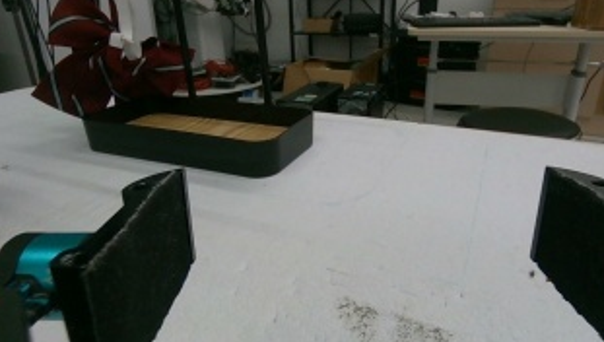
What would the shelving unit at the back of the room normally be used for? It is normally used for storing boxes, equipment and other items.
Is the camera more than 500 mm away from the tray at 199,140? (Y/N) N
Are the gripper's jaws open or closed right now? Wide open
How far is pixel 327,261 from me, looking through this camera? 225 mm
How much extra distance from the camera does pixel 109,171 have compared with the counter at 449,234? 102 mm
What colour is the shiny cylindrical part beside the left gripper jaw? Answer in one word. Teal
